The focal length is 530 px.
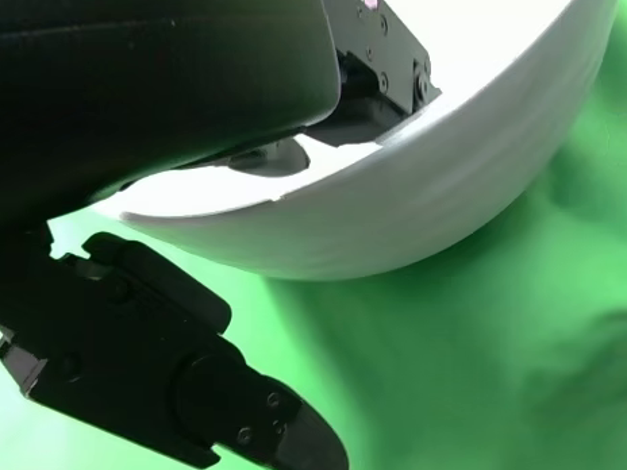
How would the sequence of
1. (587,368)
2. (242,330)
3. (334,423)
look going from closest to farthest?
(587,368) < (334,423) < (242,330)

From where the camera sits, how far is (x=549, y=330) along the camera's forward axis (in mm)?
169

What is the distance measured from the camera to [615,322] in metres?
0.16

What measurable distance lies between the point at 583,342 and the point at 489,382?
32 mm

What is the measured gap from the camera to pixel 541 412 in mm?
159

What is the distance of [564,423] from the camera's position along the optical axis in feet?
0.51

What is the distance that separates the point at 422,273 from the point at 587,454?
8.4 centimetres

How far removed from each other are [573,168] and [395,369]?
3.91 inches

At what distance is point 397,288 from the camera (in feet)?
0.67

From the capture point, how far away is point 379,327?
20.2 centimetres

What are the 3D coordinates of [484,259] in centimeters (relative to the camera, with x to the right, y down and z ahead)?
(6.3, 0.9, 19.2)

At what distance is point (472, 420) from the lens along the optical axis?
168 mm

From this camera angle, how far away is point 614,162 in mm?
184

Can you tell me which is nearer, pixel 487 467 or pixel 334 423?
pixel 487 467

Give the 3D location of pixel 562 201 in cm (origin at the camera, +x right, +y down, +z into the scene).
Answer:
(9.0, -1.2, 18.6)

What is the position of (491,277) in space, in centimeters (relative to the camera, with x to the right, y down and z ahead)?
(6.5, 1.5, 18.9)

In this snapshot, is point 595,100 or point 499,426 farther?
point 595,100

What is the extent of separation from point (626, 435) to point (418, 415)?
0.06 meters

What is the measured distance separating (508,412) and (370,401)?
0.158ft

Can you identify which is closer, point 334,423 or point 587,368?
point 587,368

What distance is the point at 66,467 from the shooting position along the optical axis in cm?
24.6

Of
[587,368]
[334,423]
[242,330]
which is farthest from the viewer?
[242,330]

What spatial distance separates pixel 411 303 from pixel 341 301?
3.1cm
